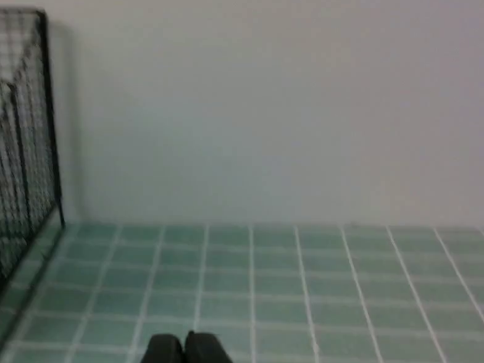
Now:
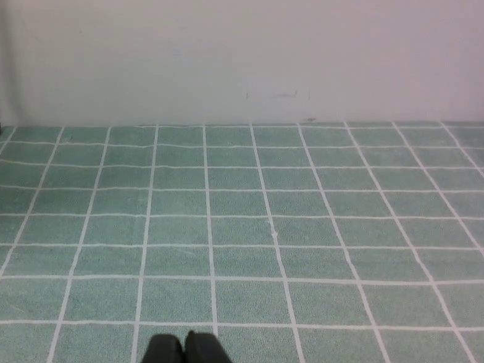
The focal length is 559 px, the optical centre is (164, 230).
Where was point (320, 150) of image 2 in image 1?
[362, 256]
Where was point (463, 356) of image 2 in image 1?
out of view
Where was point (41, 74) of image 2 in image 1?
[102, 179]
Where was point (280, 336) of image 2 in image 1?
out of view
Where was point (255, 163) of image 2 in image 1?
[299, 268]
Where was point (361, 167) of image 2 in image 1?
[401, 277]
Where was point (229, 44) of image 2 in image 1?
[274, 156]
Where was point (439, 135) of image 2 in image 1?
[480, 243]
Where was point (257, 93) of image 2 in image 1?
[301, 199]
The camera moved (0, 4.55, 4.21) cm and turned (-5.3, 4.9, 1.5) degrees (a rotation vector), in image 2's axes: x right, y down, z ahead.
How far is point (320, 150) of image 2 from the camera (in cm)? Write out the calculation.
Match in image 1: (362, 256)
Lens distortion: small
With the camera's turn undone = (362, 256) rotated by (5.3, -4.9, -1.5) degrees = (310, 200)
Shift in y = 200 - 150 = 50 px
Pixels from centre = 200 - 230 = -30 px
Depth = (focal length * move down - pixels from centre * move ahead) / shift = (559 * 4.55 - (-30) * 4.21) / 50 = (2543.45 - (-126.3)) / 50 = 2669.75 / 50 = 53.4 cm
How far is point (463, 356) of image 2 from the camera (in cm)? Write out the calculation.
Match in image 1: out of view, so can't triangulate
Estimated depth ~ 32.5 cm
